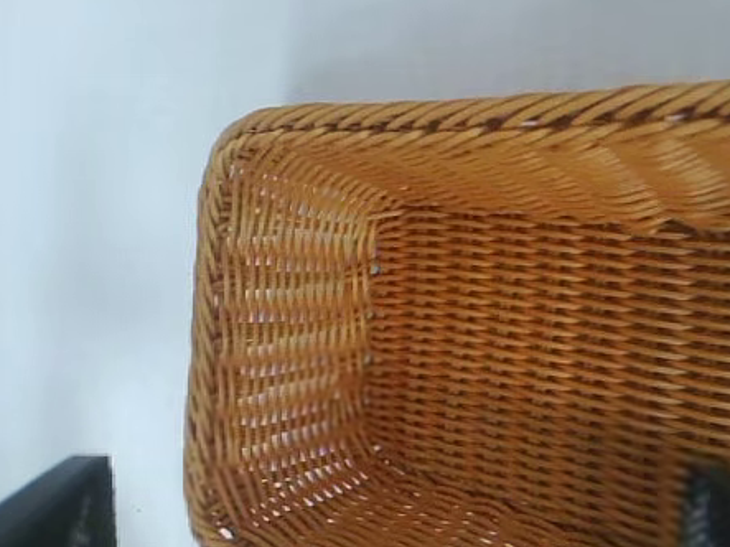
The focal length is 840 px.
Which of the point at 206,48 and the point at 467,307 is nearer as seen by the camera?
the point at 467,307

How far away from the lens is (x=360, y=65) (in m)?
0.418

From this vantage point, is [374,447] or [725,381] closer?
[725,381]

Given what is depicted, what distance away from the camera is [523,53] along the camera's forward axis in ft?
1.160

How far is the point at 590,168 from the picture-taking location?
0.263m

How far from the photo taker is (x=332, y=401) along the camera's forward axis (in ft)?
1.303

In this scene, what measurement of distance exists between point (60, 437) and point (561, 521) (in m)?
0.433

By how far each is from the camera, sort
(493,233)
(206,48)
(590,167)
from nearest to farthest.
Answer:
(590,167) → (493,233) → (206,48)

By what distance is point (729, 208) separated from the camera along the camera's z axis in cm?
27.2

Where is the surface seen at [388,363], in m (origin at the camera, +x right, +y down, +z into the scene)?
(0.011, 0.042, 0.390)

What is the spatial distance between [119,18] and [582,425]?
16.64 inches

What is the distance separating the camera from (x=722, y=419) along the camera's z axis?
0.286 m

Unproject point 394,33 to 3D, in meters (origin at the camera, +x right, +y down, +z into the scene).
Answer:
(0.014, -0.113, 0.403)

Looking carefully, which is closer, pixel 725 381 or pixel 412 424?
pixel 725 381

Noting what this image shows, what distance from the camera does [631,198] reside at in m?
0.283

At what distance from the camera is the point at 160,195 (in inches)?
21.35

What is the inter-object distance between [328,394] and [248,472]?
5.1 cm

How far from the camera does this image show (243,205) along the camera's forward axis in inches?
14.17

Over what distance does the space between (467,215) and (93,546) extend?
268mm

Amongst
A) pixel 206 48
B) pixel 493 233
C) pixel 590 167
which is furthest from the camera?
pixel 206 48

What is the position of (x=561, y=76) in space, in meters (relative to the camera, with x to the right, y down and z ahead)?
(0.079, -0.079, 0.341)

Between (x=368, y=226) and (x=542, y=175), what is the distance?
0.399 feet

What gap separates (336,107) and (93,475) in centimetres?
21.3
